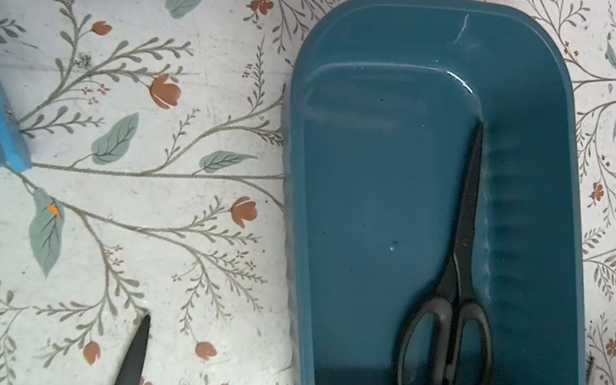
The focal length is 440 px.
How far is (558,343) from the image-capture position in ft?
0.863

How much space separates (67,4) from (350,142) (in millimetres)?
166

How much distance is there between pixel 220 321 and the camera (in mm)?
252

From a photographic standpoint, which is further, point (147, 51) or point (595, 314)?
point (595, 314)

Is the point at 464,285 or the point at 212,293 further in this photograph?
the point at 464,285

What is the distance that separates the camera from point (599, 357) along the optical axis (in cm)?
31.6

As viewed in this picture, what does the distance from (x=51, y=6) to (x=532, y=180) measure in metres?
0.288

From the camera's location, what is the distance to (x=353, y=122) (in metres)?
0.272

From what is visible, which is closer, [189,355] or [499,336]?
[189,355]

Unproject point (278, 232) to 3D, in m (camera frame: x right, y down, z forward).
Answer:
(-0.017, 0.022, 0.260)

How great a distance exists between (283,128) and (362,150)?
0.176 feet

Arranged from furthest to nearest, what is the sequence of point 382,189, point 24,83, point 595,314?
point 595,314 > point 382,189 > point 24,83

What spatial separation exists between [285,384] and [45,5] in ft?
0.753

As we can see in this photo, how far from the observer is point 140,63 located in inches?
9.44

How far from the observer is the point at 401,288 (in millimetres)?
280

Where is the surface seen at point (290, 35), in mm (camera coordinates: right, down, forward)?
(-10, -88, 262)

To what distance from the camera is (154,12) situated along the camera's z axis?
0.791 feet

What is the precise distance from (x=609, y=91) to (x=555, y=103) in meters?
0.105

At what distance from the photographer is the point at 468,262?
0.287 metres

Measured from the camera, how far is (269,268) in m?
0.259

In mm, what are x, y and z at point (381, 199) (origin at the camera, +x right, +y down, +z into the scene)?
(46, 4, 276)

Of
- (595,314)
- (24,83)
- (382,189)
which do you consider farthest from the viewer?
(595,314)
